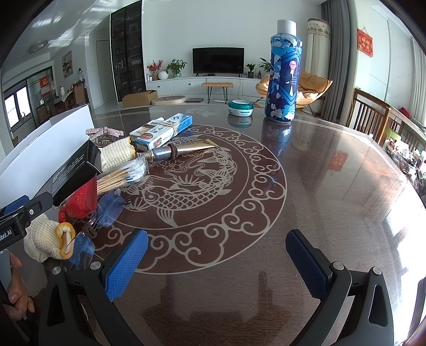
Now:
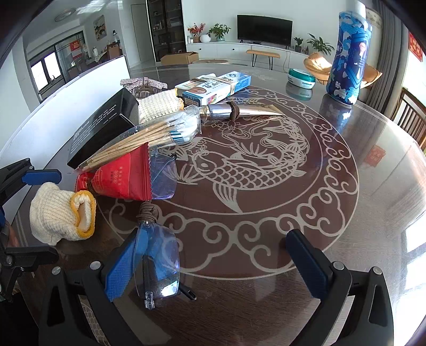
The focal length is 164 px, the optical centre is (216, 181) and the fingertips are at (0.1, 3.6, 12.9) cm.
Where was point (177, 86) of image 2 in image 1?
[131, 133]
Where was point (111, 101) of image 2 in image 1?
[80, 151]
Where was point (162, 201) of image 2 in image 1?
[122, 225]
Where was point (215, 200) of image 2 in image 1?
[158, 220]
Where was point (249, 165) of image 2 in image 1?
[184, 192]
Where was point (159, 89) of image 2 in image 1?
[116, 137]
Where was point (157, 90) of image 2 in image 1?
[115, 138]
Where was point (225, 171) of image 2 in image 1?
[165, 198]
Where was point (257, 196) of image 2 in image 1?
[189, 213]
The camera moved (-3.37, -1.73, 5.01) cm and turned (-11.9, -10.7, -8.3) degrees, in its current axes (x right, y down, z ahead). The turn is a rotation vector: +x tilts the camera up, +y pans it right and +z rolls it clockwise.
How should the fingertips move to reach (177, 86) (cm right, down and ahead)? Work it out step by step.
Match in image 1: (131, 133)
Lens distortion: too large to triangulate
Depth: about 26.0 cm
Right of the camera: about -7.3 cm
Down from the camera: about -17.8 cm
From the fingertips = (right, down, depth) - fingertips = (-7.3, -17.8, 26.0) - (0.1, 3.6, 12.9) = (-7.4, -21.4, 13.1) cm
Between the fingers? no
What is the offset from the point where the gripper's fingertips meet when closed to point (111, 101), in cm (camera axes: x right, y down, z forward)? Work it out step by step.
Match in image 1: (80, 151)
Lens distortion: too large to triangulate
Depth: about 14.5 cm
Right of the camera: about -12.3 cm
Down from the camera: about -9.4 cm
From the fingertips = (right, down, depth) - fingertips = (-12.3, -9.4, 14.5) - (0.1, 3.6, 12.9) = (-12.4, -13.0, 1.6) cm
Between the fingers? no
